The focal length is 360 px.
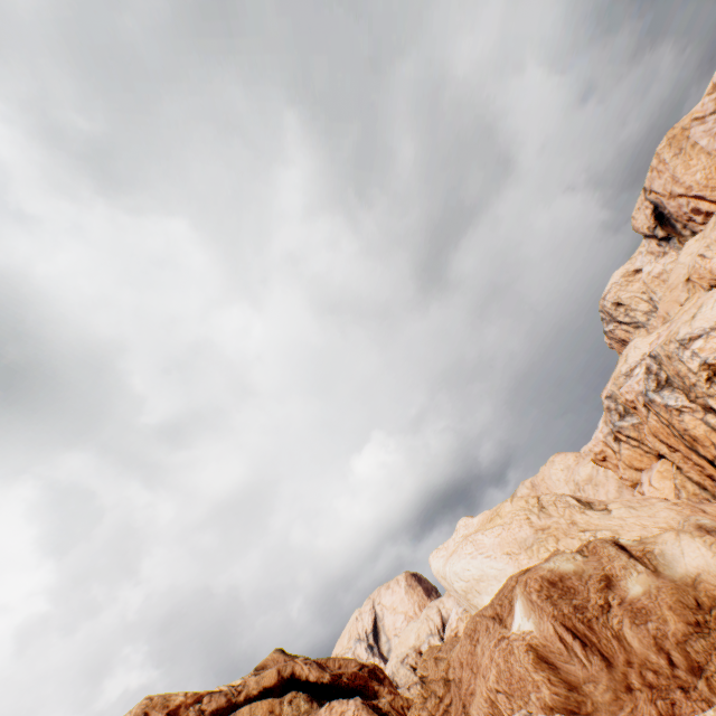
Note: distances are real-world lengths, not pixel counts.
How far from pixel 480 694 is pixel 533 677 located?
3.07 m

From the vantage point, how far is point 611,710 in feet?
52.1

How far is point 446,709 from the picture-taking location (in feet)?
68.0

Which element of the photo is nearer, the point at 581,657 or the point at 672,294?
the point at 581,657

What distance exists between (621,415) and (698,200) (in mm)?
51943

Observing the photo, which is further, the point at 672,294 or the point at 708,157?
the point at 708,157

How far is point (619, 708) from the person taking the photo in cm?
1574

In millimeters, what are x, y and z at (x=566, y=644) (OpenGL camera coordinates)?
(10181, -14002, -17469)

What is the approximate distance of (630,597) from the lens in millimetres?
18891

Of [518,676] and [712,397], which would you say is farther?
[712,397]

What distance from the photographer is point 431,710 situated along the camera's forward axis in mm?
21422

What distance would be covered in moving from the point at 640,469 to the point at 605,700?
148ft

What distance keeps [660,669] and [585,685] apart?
132 inches

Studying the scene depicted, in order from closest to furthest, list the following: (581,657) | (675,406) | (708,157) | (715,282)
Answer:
(581,657), (675,406), (715,282), (708,157)

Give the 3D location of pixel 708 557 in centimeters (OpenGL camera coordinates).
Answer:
(1918, -1092, -1958)

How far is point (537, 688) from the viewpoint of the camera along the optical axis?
1673 centimetres

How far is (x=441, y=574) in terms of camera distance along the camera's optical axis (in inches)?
1438

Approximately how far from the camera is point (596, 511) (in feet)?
95.7

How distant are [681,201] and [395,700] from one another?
9861 cm

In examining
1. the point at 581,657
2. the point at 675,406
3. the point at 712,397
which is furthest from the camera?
the point at 675,406

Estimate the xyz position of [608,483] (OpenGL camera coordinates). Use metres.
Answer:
(39.92, -20.09, -57.16)

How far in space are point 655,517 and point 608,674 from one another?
1540 centimetres

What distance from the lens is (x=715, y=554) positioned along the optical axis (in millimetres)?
19531
